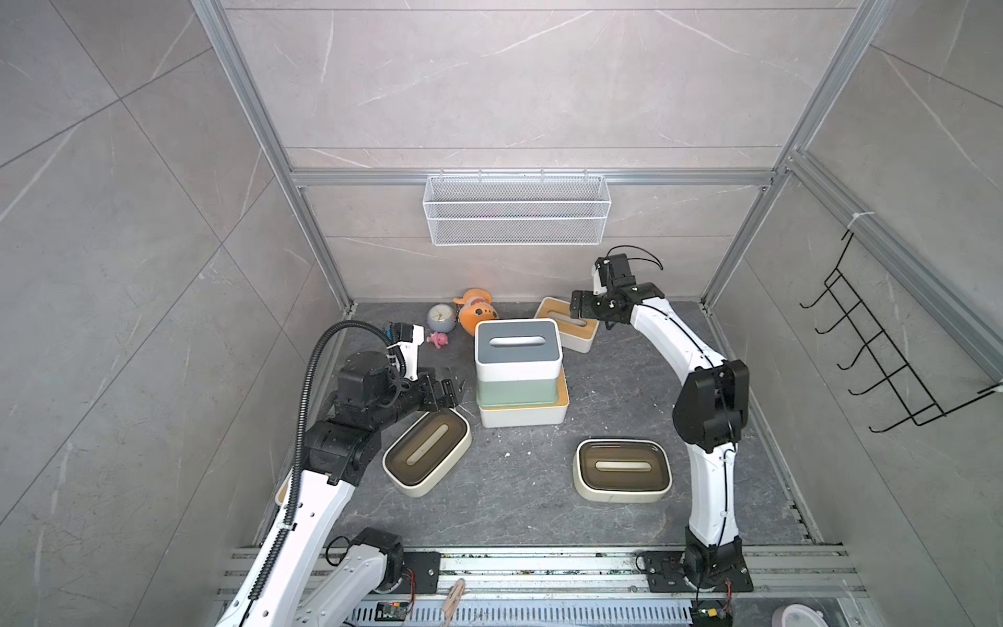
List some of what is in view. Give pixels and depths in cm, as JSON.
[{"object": "mint green tissue box", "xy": [492, 393], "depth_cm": 86.0}, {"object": "white tissue box grey lid", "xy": [520, 348], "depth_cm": 79.9}, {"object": "large bamboo lid tissue box", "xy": [526, 415], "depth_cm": 91.3}, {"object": "small grey alarm clock", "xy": [441, 317], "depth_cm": 113.3}, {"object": "orange plush fish toy", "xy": [475, 306], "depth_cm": 108.2}, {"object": "small pink pig toy", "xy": [440, 339], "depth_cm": 110.1}]
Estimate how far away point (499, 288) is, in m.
1.223
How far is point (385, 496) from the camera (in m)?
0.849
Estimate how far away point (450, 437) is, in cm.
86.9
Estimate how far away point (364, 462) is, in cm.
48.3
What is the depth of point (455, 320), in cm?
113.2
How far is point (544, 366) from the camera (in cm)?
78.5
